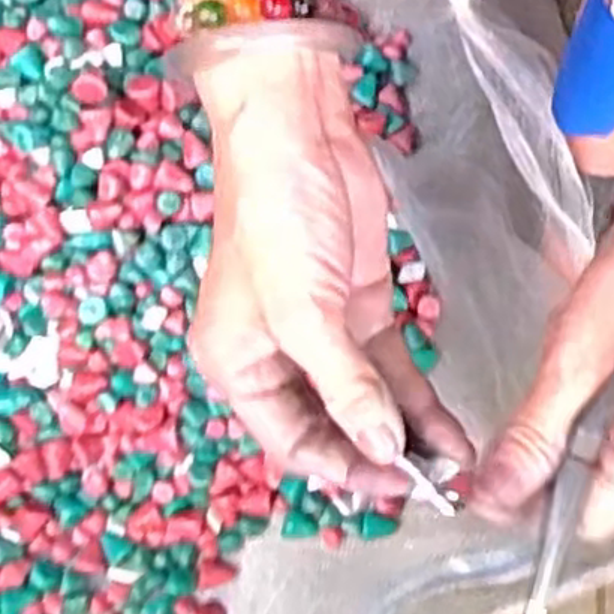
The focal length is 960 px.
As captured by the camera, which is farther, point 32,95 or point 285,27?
point 32,95

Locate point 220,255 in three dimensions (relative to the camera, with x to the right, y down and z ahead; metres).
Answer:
(-0.025, -0.016, 0.303)

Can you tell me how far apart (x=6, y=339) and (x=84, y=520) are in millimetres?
94

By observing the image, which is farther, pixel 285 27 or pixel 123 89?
pixel 123 89

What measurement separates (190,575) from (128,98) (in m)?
0.226

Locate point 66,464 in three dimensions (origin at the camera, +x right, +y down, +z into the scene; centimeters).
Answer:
(-11.2, 7.4, 49.7)

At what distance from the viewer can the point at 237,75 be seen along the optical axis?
0.299m

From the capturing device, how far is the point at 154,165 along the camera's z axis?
451 mm

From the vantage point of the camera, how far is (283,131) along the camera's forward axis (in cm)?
29.3

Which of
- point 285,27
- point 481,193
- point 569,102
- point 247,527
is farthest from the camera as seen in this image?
point 247,527

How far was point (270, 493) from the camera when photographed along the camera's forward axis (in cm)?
47.6

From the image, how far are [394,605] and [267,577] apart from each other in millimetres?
67

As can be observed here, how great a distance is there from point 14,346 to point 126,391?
65mm

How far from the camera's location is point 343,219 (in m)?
0.302

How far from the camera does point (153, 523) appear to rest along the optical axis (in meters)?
0.487

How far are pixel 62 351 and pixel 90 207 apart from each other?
2.99 inches

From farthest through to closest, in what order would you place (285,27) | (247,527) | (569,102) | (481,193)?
(247,527) → (481,193) → (285,27) → (569,102)

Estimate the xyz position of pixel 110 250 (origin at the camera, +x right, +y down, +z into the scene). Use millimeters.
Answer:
(-89, -27, 466)

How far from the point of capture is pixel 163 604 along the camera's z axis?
482mm

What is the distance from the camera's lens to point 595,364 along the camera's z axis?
284 millimetres

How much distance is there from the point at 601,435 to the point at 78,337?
273mm

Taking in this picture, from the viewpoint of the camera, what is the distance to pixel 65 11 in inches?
18.72

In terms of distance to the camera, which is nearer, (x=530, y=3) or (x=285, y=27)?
(x=285, y=27)
